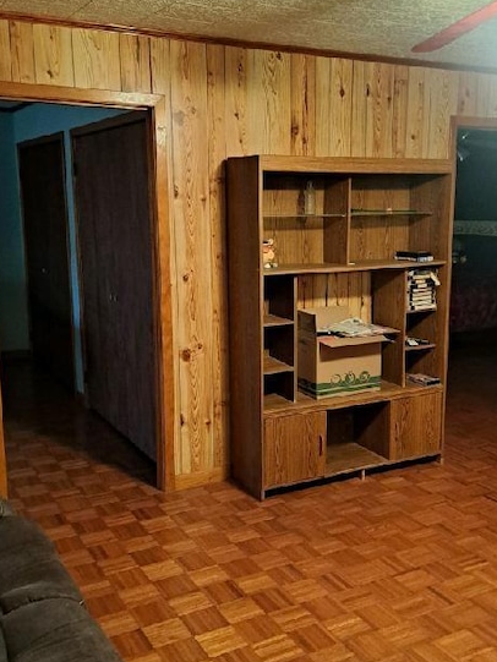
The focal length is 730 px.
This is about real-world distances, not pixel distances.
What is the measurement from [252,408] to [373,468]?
0.80 m

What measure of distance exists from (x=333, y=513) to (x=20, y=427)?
2.34m

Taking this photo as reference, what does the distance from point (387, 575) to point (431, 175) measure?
2184 mm

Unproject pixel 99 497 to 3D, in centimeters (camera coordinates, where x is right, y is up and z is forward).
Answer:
(-75, -85, 374)

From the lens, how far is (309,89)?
3810mm

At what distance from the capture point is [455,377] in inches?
237

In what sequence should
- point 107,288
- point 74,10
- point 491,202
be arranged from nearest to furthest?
point 74,10 < point 107,288 < point 491,202

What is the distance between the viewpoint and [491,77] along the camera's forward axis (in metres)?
4.31

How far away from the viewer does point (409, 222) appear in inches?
165

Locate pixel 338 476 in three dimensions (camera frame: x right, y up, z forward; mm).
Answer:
(482, -778, 3873)

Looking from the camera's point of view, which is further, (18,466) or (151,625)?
(18,466)

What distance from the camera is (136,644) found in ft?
8.22

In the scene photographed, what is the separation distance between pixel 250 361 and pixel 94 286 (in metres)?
1.69

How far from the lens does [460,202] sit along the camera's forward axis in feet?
25.6

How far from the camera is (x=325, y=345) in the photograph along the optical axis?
3738 mm

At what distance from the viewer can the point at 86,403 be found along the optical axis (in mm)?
5323

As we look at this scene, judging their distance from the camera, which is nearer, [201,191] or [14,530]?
[14,530]

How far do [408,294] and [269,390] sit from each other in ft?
2.99

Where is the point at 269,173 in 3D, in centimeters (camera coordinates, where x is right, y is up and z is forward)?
(11, 80, 370)

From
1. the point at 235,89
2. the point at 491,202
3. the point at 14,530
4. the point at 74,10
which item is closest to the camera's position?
the point at 14,530

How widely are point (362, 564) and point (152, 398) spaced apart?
1.57 meters

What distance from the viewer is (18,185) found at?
663cm
